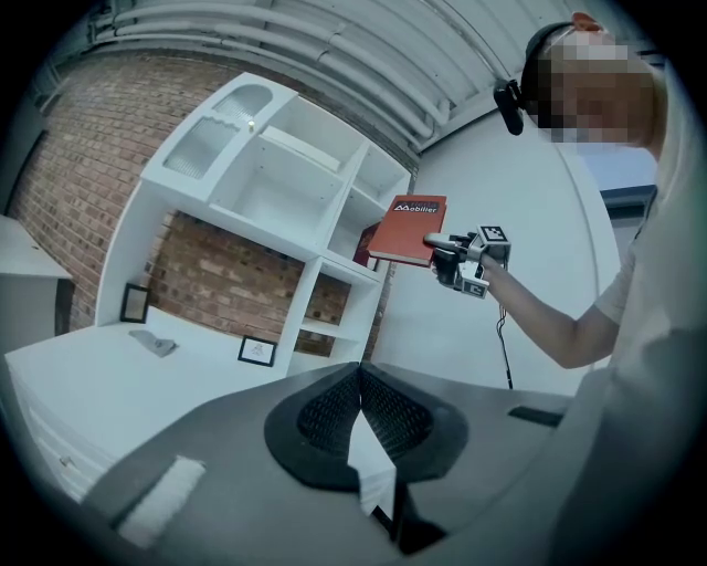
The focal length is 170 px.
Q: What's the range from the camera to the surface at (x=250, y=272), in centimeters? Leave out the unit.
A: 71.8
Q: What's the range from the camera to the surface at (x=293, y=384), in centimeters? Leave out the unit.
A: 7.1
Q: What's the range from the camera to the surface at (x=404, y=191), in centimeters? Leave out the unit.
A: 81.4
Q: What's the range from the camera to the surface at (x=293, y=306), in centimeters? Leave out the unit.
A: 67.6
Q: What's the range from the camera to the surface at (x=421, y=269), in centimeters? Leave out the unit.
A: 100.0
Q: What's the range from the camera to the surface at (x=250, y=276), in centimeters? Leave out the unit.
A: 71.7
